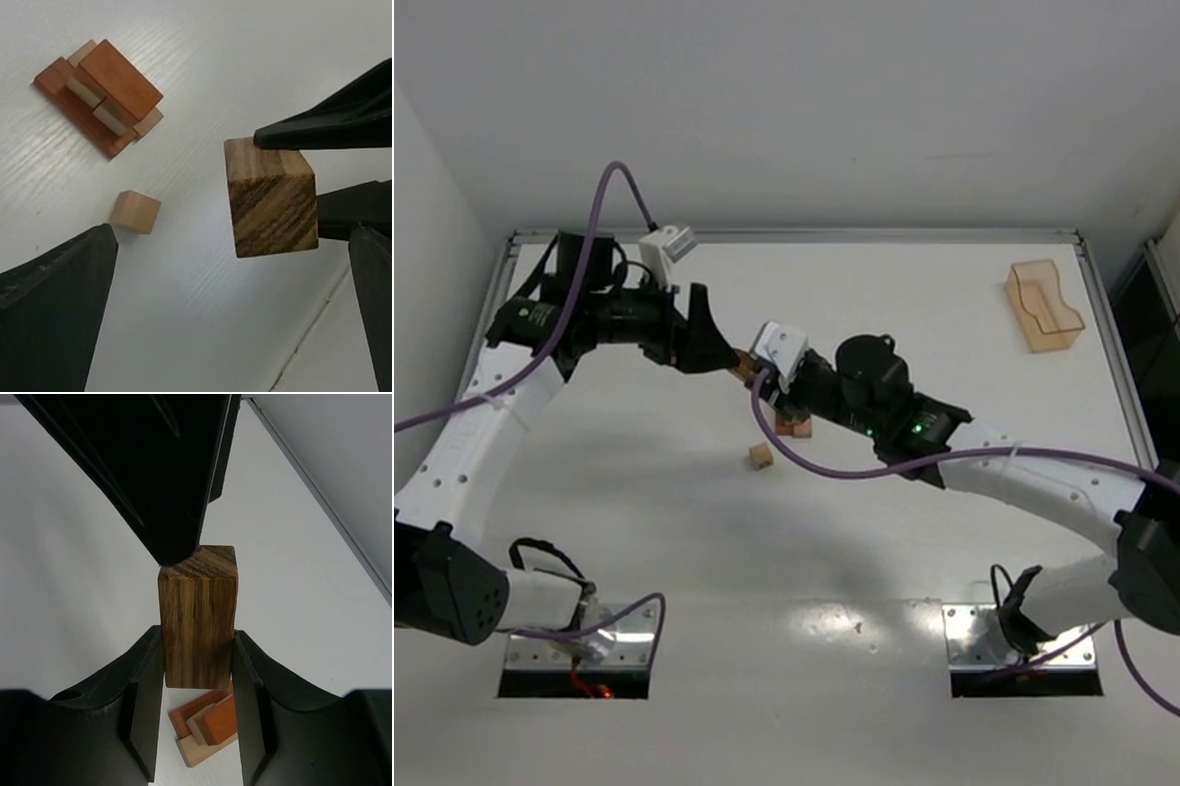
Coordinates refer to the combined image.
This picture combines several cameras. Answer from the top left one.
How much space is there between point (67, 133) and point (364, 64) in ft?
1.178

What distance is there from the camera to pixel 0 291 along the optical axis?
97mm

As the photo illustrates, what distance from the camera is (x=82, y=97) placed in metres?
0.384

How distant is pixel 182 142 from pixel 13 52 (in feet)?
0.521

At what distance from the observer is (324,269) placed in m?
0.495

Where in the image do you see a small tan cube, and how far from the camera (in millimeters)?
[136, 212], 390 millimeters

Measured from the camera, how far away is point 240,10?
473 millimetres

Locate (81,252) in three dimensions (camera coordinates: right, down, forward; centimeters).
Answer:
(-3.0, 1.5, 12.8)

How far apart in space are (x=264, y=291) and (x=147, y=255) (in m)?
0.127

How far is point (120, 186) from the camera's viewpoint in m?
0.415

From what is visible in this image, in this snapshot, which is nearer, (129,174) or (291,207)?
(291,207)

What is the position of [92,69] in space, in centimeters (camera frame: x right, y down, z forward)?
(-7.3, -9.1, 33.7)

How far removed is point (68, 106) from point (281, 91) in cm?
22.3

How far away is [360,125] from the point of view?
164 mm

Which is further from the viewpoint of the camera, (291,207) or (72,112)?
(72,112)

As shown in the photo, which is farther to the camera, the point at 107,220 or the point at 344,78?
the point at 344,78

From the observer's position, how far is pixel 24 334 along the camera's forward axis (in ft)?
0.321

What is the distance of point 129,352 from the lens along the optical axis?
0.410m
